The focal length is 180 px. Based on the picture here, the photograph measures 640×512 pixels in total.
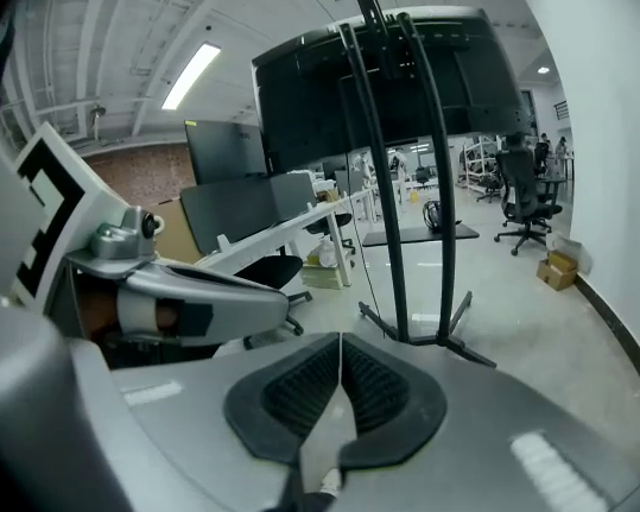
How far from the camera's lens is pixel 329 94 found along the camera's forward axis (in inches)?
21.16

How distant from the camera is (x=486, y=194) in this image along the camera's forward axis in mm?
2881

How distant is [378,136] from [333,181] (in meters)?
0.828

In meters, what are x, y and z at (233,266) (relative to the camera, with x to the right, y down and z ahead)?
(-0.337, 0.043, 0.672)

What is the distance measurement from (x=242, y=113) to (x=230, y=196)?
3.389m

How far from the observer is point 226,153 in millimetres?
706

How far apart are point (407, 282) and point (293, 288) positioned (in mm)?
1031

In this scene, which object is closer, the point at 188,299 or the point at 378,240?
the point at 188,299

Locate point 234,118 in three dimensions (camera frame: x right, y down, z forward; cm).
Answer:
(-170.8, -257.9, 276.2)

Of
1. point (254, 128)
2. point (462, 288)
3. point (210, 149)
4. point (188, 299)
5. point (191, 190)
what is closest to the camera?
point (188, 299)

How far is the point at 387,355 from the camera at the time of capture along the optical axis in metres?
0.083

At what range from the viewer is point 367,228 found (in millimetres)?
2923

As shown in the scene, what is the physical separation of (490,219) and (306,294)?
2.904 meters

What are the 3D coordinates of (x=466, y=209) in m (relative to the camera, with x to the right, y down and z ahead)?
(2.721, -0.856, 2.634)

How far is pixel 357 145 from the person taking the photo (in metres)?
0.566

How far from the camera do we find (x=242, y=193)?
0.675 meters

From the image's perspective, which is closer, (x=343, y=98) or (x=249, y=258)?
(x=343, y=98)

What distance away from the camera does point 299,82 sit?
22.00 inches

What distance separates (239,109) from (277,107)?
2.982 metres

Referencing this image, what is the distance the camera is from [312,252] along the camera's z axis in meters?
1.549

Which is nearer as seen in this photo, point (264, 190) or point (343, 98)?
point (343, 98)

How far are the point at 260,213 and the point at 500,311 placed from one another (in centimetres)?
144.4

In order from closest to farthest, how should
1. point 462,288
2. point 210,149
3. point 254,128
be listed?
1. point 210,149
2. point 254,128
3. point 462,288
